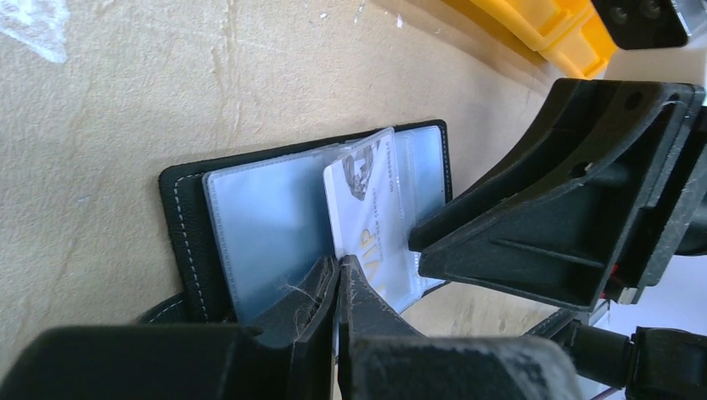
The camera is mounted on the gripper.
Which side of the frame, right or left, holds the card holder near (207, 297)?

left

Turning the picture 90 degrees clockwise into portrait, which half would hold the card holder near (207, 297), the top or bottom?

top

